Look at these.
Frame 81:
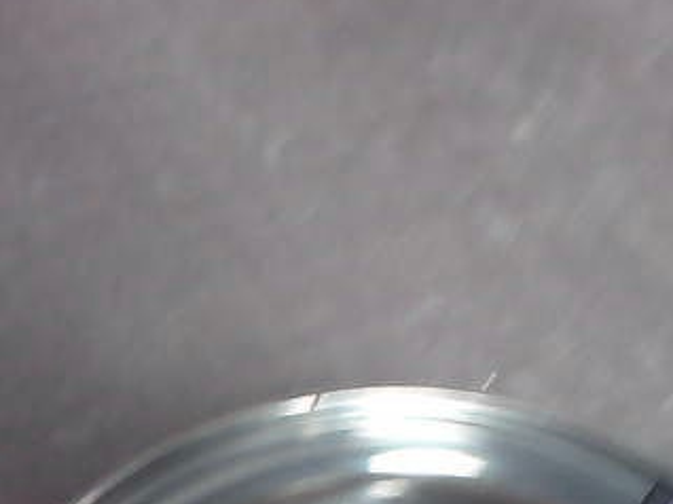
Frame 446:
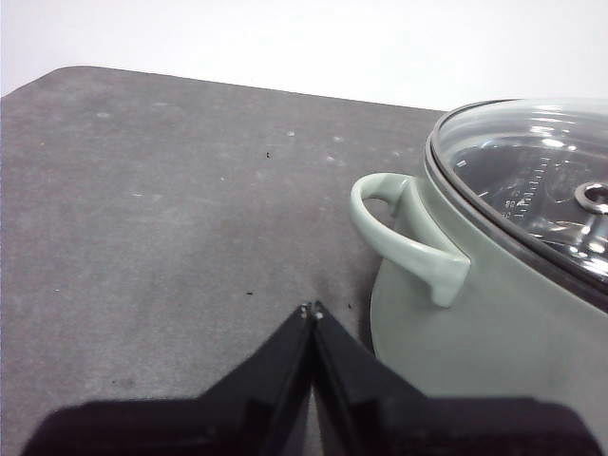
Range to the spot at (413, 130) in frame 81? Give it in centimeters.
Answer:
Around 58.6 cm.
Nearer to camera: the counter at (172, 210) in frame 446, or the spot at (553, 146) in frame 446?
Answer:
The spot at (553, 146) in frame 446.
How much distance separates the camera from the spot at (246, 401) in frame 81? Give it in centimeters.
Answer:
Around 44.8 cm.
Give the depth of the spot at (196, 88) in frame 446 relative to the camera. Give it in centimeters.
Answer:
Around 69.1 cm.
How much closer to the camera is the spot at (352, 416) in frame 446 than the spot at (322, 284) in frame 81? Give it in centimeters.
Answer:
42.9 cm.
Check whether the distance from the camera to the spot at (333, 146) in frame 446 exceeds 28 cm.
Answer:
Yes.
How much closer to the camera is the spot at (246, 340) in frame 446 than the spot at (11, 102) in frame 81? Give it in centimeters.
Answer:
29.3 cm.
